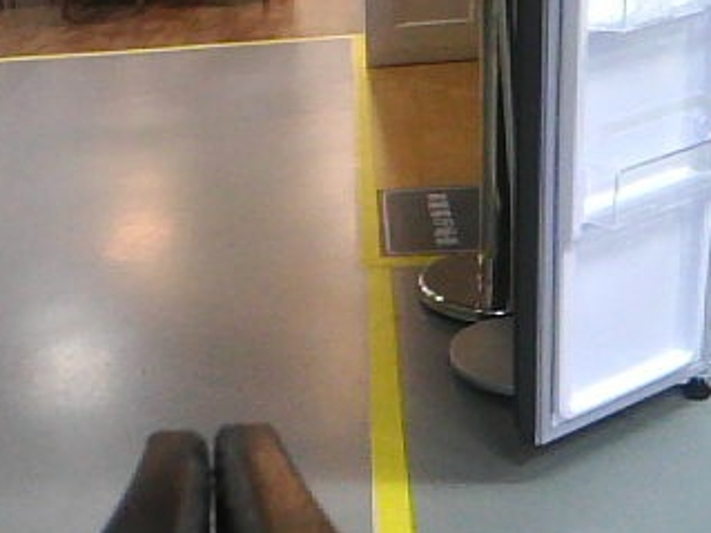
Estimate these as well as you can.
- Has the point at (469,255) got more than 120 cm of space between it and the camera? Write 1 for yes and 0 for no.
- 1
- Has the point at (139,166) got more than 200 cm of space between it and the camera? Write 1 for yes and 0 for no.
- 1
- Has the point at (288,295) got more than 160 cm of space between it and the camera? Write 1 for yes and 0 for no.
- 1
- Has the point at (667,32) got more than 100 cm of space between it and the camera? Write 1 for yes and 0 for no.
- 1
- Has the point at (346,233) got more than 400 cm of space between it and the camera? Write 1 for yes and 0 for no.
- 0
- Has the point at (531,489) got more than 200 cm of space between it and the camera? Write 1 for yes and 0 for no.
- 0
